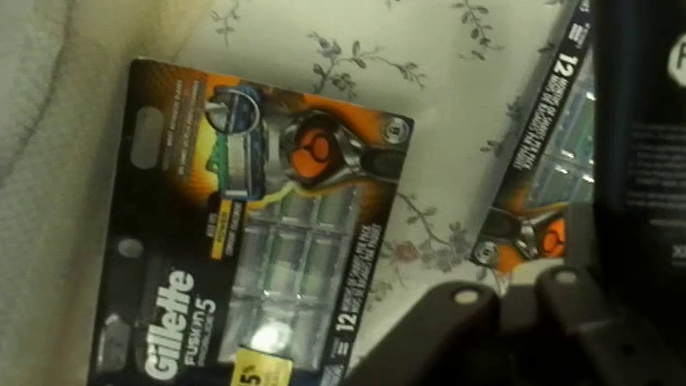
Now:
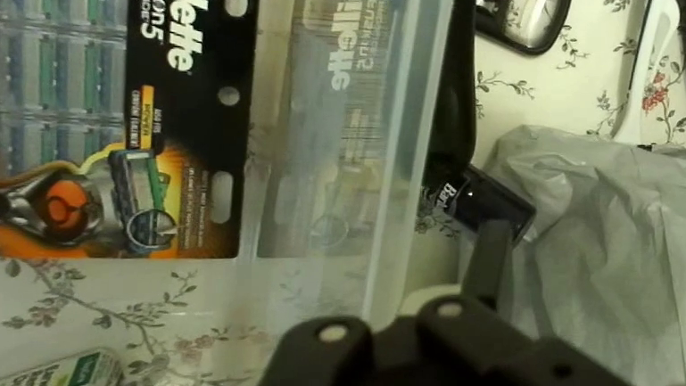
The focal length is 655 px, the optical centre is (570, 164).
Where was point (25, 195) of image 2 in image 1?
[534, 225]
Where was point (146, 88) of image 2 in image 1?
hidden
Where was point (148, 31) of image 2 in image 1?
hidden
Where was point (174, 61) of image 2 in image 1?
hidden
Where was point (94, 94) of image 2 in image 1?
hidden
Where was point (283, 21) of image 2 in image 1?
out of view
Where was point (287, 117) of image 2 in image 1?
out of view
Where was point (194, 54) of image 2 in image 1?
out of view
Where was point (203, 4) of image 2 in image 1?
out of view
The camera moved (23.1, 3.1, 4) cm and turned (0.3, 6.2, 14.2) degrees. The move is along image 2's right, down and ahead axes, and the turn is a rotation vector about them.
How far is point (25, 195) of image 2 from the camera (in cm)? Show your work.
Match in image 1: (534, 225)
Lens distortion: small
Corrected for the turn = (534, 225) rotated by (-0.3, -6.2, -14.2) degrees = (480, 245)
Parallax in x = 480 − 25 = 455 px
Pixels from centre = 480 − 570 = -90 px
Depth = (focal length × move right − pixels from centre × move ahead) ÷ parallax = (655 × 23.1 − (-90) × 4) ÷ 455 = (15130.5 − (-360)) ÷ 455 = 15490.5 ÷ 455 = 34.0 cm
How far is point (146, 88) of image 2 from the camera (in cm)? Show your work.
Match in image 1: hidden, so can't triangulate
Depth ≈ 35.1 cm
